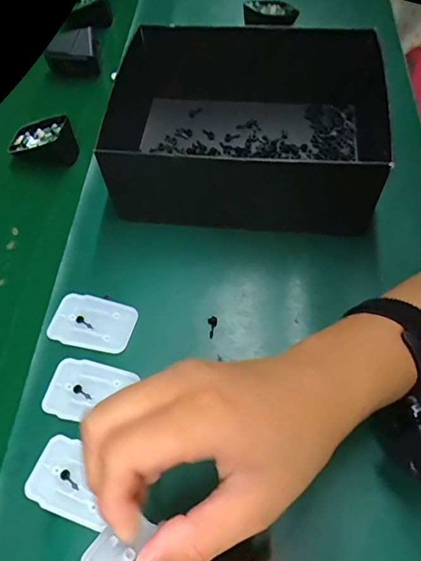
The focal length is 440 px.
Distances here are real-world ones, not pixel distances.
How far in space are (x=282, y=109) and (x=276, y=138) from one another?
0.05 m

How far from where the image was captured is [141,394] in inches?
8.18

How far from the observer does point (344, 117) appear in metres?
0.48

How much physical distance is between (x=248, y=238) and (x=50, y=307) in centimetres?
18.4

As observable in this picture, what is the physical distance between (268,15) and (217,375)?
1.752 ft

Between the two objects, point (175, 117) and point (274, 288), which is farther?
point (175, 117)

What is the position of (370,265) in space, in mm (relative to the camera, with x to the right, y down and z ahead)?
(146, -14, 402)

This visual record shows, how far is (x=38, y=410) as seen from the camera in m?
0.33

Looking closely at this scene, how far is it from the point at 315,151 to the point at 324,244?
0.398 ft

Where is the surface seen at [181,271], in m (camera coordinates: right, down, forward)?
(-0.025, -0.007, 0.387)

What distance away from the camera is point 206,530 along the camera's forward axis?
0.19 metres

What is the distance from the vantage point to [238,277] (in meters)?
0.38

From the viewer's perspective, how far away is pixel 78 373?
0.34 meters

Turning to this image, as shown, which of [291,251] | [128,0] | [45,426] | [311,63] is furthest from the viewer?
[128,0]

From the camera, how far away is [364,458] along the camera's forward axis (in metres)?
0.30

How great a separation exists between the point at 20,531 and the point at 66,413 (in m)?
0.08

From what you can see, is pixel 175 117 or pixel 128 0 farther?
pixel 128 0

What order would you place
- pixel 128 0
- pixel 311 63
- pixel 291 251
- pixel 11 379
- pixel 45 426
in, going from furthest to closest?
1. pixel 128 0
2. pixel 311 63
3. pixel 291 251
4. pixel 11 379
5. pixel 45 426

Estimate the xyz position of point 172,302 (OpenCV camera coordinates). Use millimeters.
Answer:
(-32, 19, 373)

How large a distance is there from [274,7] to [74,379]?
0.53 meters

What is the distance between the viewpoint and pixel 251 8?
558 mm

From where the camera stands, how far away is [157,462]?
0.612ft

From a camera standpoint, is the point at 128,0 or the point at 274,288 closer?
the point at 274,288
